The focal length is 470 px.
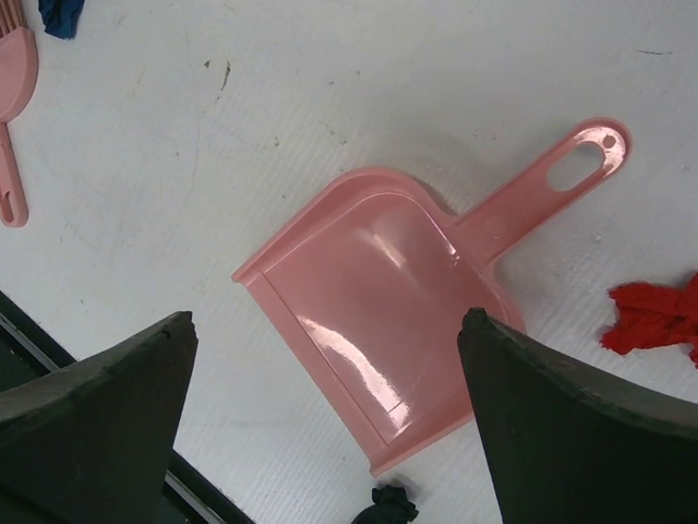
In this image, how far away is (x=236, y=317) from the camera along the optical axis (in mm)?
298

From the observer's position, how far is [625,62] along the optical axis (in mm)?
231

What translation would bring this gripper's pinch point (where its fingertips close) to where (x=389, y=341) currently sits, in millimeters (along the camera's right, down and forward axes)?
(31, 27, 120)

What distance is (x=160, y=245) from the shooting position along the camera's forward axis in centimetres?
31.2

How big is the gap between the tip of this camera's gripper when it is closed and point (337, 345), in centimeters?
13.2

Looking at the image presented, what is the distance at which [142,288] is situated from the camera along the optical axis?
319 mm

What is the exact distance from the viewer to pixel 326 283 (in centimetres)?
27.7

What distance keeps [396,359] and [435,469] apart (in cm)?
6.6

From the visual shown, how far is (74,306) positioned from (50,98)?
0.503ft

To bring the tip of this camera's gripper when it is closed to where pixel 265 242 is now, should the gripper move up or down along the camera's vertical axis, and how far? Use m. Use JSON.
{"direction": "up", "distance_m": 0.029}

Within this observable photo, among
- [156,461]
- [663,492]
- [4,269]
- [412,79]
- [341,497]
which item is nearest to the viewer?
[663,492]

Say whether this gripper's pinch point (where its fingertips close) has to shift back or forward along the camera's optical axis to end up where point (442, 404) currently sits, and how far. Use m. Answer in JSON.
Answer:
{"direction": "forward", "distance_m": 0.112}

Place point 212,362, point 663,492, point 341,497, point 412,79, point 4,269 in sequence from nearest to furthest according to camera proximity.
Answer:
point 663,492 < point 412,79 < point 341,497 < point 212,362 < point 4,269

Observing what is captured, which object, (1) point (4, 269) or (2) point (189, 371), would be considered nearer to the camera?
(2) point (189, 371)

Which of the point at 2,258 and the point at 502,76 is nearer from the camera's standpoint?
the point at 502,76

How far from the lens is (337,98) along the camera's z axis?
272 mm

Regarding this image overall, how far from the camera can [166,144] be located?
30.7 centimetres

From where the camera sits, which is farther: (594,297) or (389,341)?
(389,341)

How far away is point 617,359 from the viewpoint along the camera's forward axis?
238mm

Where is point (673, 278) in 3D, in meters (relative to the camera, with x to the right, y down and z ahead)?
(0.154, 0.008, 0.229)

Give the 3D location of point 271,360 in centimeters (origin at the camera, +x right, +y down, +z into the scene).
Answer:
(-5.0, 6.1, 29.3)

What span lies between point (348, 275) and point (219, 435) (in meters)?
0.14

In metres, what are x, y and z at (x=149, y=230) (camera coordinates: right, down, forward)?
(-0.136, -0.022, 0.314)

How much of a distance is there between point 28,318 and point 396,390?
291mm

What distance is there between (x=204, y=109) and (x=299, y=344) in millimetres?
161

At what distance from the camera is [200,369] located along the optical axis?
308 mm
